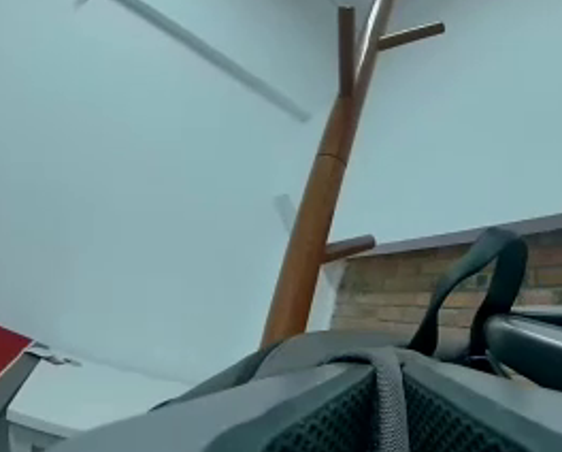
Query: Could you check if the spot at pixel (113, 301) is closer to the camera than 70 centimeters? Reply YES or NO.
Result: NO
